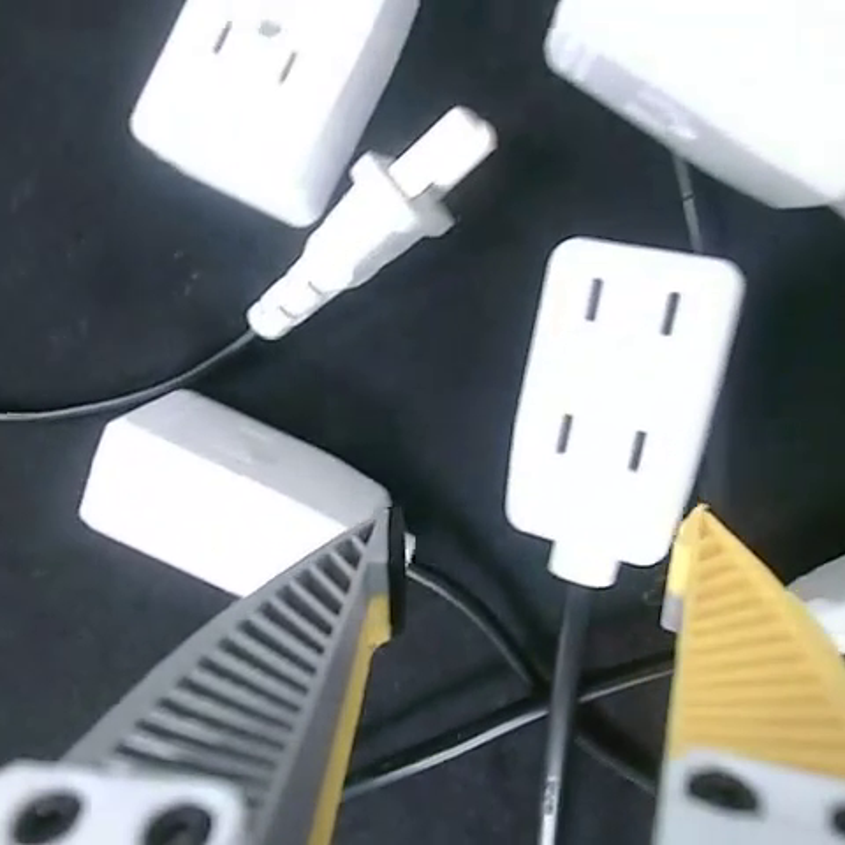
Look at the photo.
Measure longest side of the two-socket outlet. Answer in metres.

0.057 m end to end.

The two-socket outlet less wide than 0.06 m? Yes or no?

Yes.

How far are the plug seen at (372, 219) and the two-socket outlet seen at (625, 405) from each other, in metres?

I get 0.051 m.

